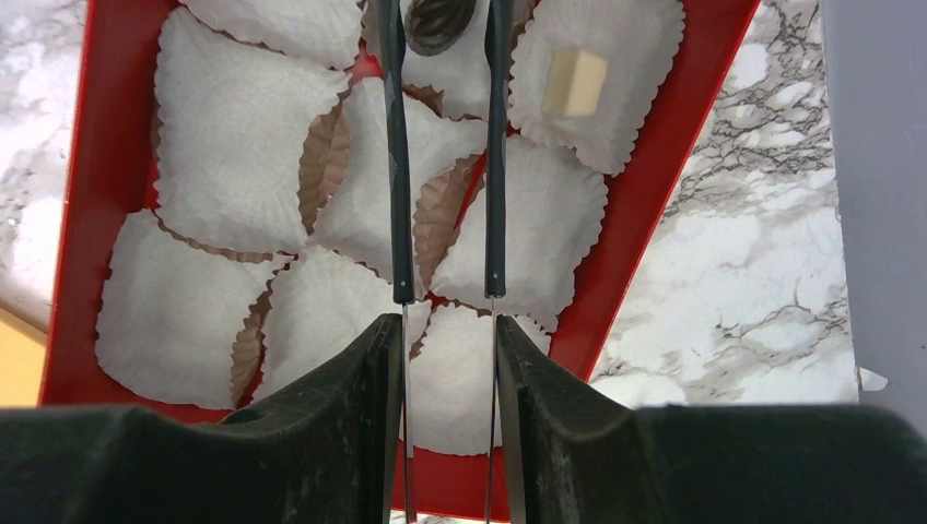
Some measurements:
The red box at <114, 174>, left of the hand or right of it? left
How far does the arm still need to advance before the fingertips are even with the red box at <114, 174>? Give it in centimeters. approximately 5.1 cm
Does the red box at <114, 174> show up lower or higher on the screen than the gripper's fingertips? higher
